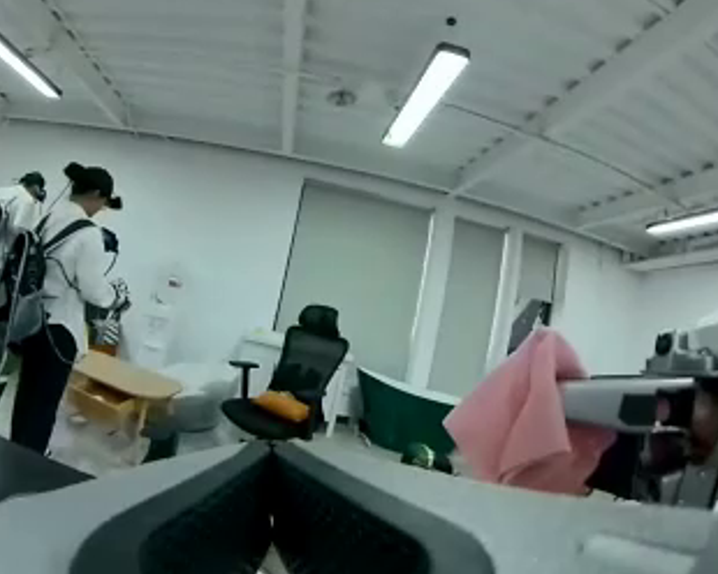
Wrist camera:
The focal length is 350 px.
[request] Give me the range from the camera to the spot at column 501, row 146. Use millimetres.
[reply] 3092 mm
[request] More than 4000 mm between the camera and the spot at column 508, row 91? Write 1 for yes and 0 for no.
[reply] 0
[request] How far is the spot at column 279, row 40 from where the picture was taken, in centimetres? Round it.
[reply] 210 cm
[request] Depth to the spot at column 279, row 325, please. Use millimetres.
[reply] 3606 mm
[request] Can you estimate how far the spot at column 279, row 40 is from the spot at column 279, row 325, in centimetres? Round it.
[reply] 265 cm
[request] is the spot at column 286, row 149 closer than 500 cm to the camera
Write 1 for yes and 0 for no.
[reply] 1
